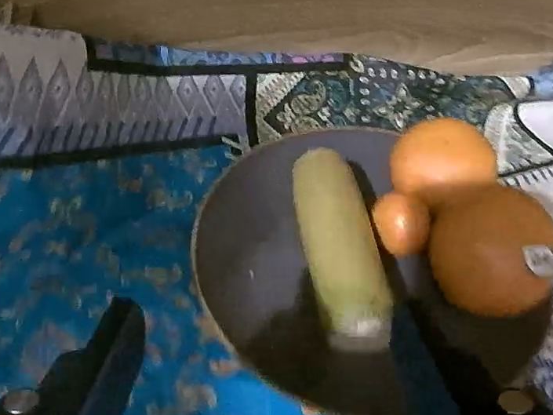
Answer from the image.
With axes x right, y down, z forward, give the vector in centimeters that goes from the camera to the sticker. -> (12.2, 3.5, 19.1)
